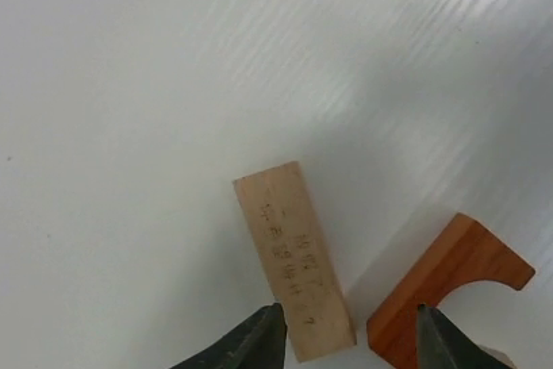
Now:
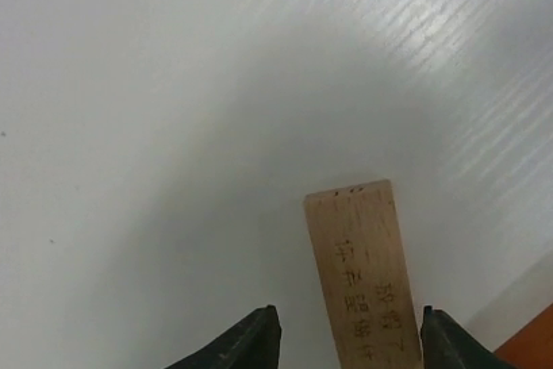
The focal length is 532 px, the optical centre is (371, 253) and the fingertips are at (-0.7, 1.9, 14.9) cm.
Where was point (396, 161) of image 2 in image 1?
[299, 145]
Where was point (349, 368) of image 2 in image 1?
[283, 305]
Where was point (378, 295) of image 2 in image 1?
[297, 243]
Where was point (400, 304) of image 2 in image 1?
[315, 249]
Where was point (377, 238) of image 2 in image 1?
[291, 200]
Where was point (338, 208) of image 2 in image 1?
[258, 183]
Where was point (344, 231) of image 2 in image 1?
[264, 198]
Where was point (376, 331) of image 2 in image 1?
[299, 272]
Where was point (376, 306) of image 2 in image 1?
[296, 252]
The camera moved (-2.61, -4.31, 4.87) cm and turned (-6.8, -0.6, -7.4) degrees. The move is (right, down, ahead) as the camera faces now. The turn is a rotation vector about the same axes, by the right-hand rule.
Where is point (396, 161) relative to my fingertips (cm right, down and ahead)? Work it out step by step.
Same point in image 1: (299, 145)
Lens distortion: small
Without the rotation = (299, 145) rotated by (6.8, 0.6, 7.4) degrees = (321, 69)
Disparity in y = 69 - 161 = -92 px
Pixels from centre = 69 - 253 = -184 px
Depth = (focal length × move down - pixels from centre × move ahead) / disparity = (532 × (-4.31) - (-184) × 4.87) / (-92) = (-2292.92 - (-896.08)) / (-92) = -1396.84 / (-92) = 15.2 cm
Right of the camera = (x - centre x) × depth / focal length = (396 - 371) × 15.2 / 532 = 0.7 cm
Down from the camera = (y - centre y) × depth / focal length = (161 - 253) × 15.2 / 532 = -2.6 cm
Offset = (right, down, depth) - fingertips = (0.7, -2.6, 15.2) - (-0.7, 1.9, 14.9) = (1.4, -4.5, 0.3) cm
If I closed now, would that point be between the fingertips? no
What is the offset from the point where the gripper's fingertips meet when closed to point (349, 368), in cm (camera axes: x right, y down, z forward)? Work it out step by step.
Same point in image 1: (283, 305)
Lens distortion: small
Without the rotation = (283, 305) rotated by (6.8, 0.6, 7.4) degrees = (287, 230)
Disparity in y = 230 - 368 = -138 px
Pixels from centre = 230 - 253 = -23 px
Depth = (focal length × move down - pixels from centre × move ahead) / disparity = (532 × (-4.31) - (-23) × 4.87) / (-138) = (-2292.92 - (-112.01)) / (-138) = -2180.91 / (-138) = 15.8 cm
Right of the camera = (x - centre x) × depth / focal length = (349 - 371) × 15.8 / 532 = -0.7 cm
Down from the camera = (y - centre y) × depth / focal length = (368 - 253) × 15.8 / 532 = 3.4 cm
Offset = (right, down, depth) - fingertips = (-0.7, 3.4, 15.8) - (-0.7, 1.9, 14.9) = (0.0, 1.5, 0.9) cm
If I closed now, would that point be between the fingertips? maybe
